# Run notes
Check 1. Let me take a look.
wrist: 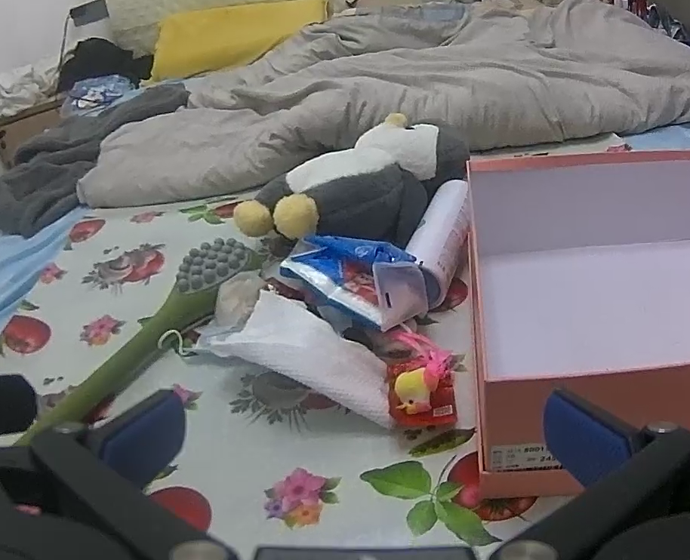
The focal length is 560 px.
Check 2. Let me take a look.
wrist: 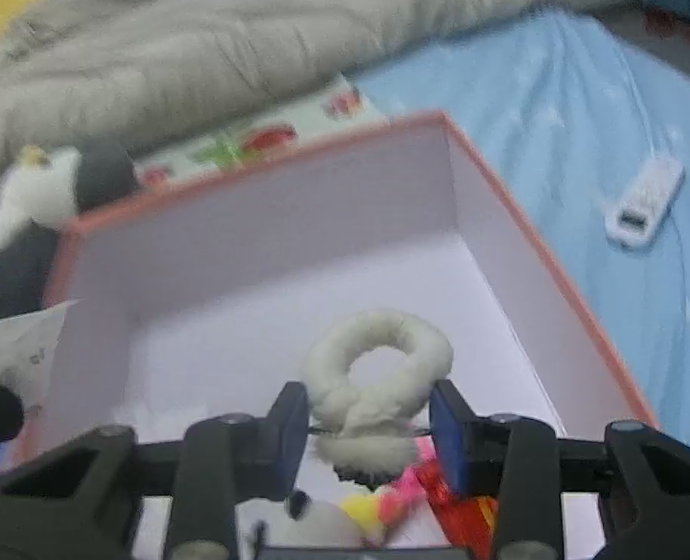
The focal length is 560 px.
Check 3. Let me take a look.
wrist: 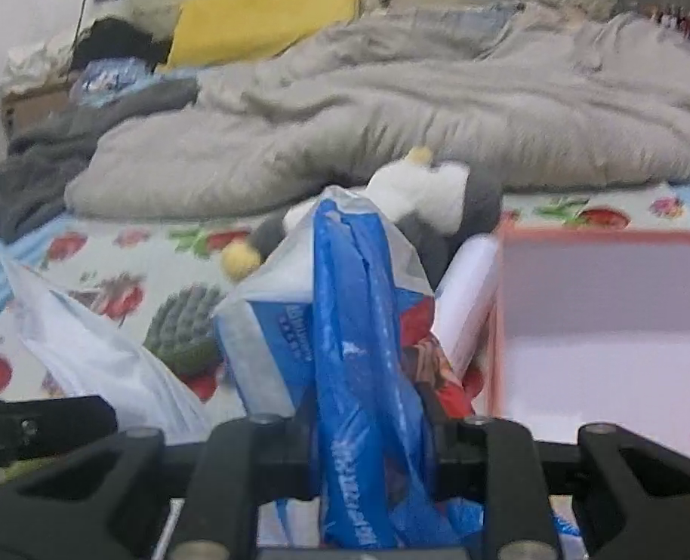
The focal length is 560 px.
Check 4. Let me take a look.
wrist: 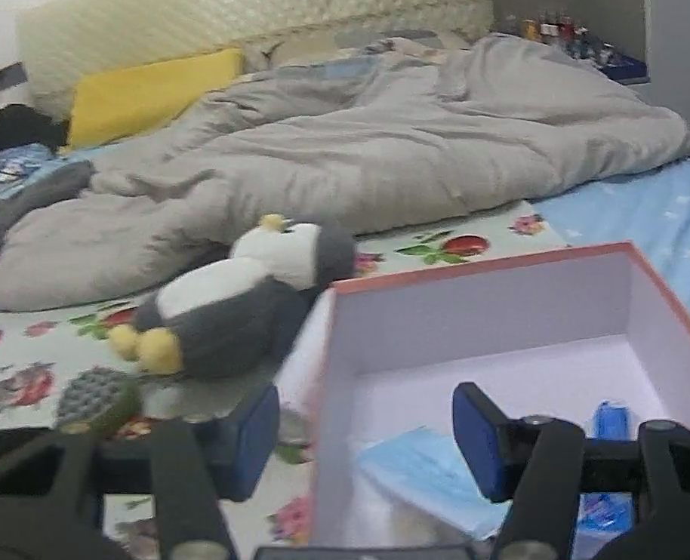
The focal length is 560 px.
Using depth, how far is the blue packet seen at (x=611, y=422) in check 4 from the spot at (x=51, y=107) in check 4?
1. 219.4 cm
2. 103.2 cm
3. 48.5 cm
1
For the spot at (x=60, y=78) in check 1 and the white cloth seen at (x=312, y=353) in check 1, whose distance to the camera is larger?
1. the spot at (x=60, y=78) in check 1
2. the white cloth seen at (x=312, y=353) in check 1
1
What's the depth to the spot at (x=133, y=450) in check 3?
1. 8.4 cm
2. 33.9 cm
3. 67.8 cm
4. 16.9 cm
1
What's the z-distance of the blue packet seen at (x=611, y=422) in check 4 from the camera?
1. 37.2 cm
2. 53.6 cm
1
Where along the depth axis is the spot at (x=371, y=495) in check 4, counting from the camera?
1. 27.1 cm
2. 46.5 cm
2
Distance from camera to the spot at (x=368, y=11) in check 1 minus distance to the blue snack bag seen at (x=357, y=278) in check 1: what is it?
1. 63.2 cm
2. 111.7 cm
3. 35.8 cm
1
